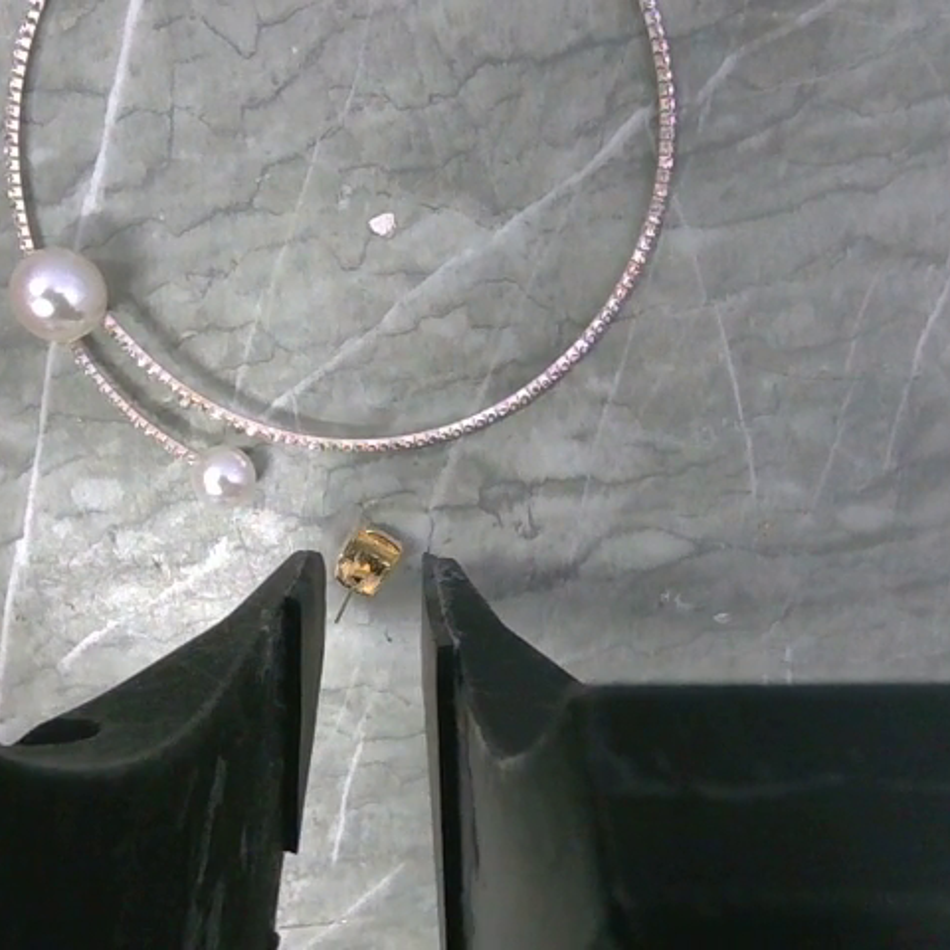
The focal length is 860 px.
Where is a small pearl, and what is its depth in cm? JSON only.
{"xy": [230, 474], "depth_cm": 15.2}
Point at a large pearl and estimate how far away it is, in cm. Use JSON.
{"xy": [60, 295], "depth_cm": 13.9}
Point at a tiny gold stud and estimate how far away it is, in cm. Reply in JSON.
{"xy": [367, 557], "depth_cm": 16.1}
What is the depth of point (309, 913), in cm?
19.0
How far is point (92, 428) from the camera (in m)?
0.16
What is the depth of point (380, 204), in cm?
14.5
